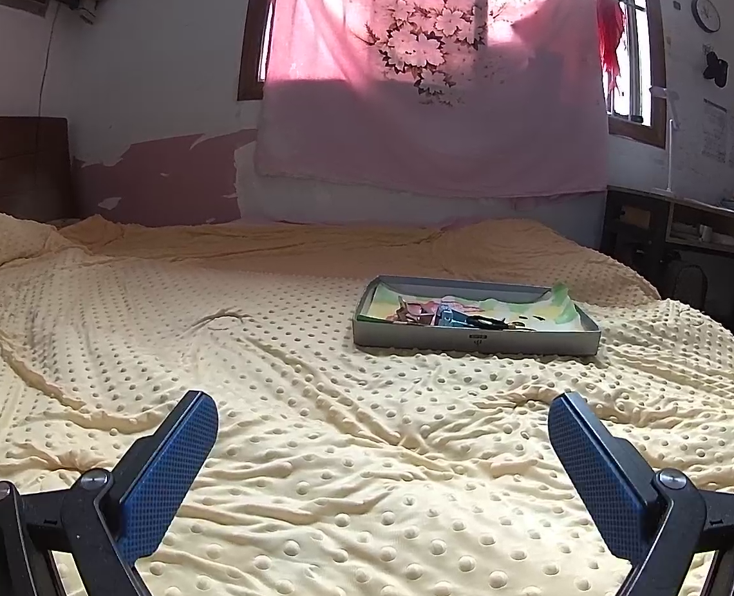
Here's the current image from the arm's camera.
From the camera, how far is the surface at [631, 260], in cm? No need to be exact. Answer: About 122 cm.
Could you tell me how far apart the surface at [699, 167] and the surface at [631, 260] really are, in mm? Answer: Close to 737 mm.
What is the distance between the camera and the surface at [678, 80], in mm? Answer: Around 1162 mm.
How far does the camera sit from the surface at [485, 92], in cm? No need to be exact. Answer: Looks like 126 cm.
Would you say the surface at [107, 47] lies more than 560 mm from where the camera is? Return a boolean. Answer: true
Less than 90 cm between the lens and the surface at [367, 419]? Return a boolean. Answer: true
